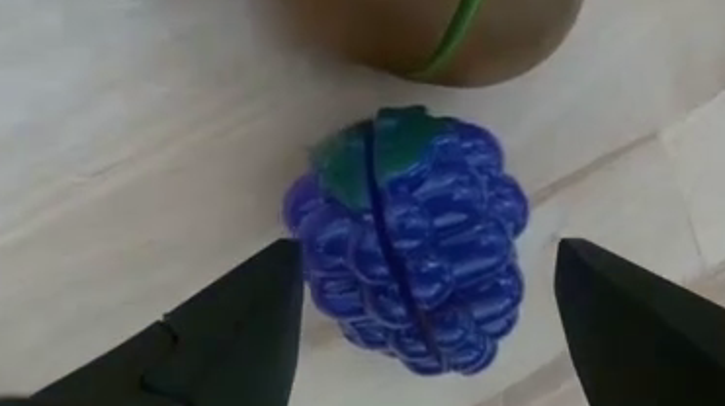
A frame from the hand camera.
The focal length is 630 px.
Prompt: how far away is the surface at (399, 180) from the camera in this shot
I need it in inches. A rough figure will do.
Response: approx. 4 in

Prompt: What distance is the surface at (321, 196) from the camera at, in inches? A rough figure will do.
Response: approx. 5 in

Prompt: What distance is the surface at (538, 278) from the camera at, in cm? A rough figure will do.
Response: approx. 17 cm

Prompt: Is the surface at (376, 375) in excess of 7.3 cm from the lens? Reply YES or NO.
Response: YES

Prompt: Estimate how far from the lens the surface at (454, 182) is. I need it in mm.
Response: approx. 116 mm

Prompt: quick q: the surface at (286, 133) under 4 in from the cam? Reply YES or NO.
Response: NO

